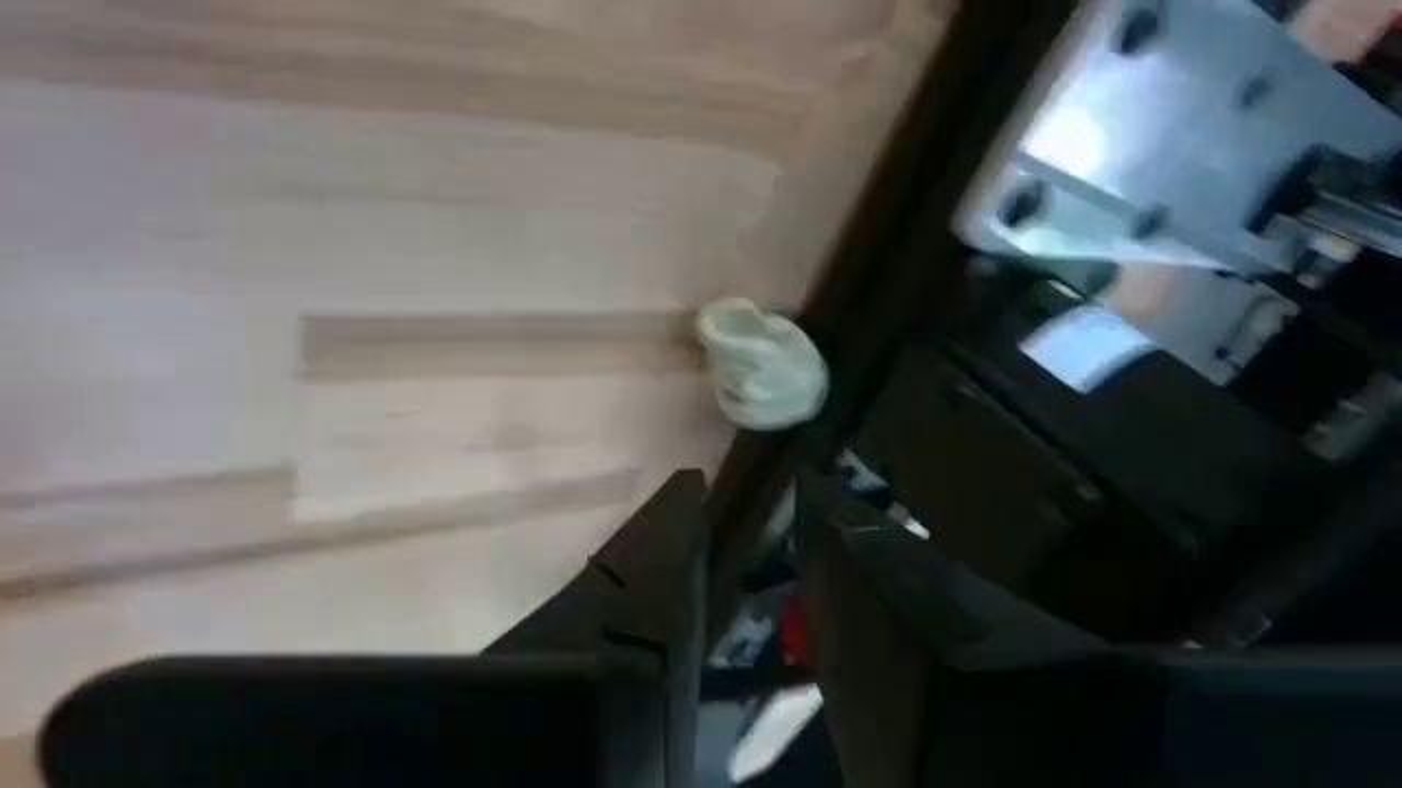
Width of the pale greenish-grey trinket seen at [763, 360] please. 0.021 m
